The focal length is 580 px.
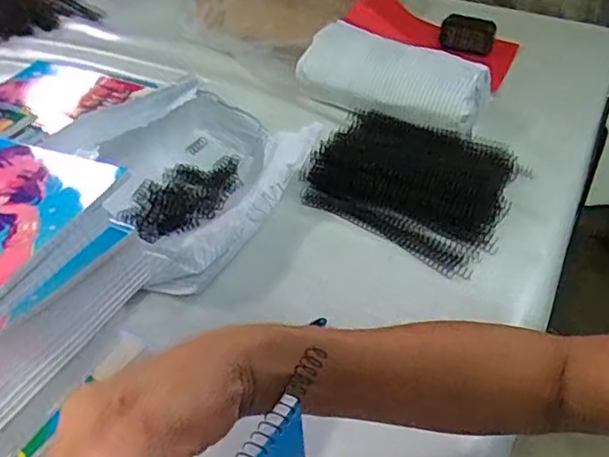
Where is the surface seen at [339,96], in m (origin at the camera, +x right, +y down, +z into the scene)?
(0.050, -0.186, 0.826)

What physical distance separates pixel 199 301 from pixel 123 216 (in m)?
0.143

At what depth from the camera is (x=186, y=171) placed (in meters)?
0.713

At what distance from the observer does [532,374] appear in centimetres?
34.8

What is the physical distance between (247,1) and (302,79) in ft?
0.736

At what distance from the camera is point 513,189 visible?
685 mm

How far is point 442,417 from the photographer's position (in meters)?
0.357

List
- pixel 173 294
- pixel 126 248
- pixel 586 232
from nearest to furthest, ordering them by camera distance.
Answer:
pixel 126 248 → pixel 173 294 → pixel 586 232

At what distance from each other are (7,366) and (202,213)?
34.3cm

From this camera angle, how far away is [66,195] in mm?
384

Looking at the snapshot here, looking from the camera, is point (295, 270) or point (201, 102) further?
point (201, 102)

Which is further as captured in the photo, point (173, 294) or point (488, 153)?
point (488, 153)

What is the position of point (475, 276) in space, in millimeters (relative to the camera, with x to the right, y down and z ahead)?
(176, 50, 588)

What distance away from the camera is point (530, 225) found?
629 mm

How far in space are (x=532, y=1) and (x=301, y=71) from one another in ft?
2.351

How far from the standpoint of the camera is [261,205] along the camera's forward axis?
2.001ft

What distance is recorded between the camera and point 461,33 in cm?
102.9

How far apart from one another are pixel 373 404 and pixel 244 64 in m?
0.733

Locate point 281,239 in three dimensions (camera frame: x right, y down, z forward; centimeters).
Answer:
(-2.4, 1.2, 63.9)

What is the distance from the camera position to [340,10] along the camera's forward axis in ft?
3.113

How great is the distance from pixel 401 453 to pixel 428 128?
0.454 metres

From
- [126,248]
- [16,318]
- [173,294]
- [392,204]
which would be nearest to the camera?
[16,318]
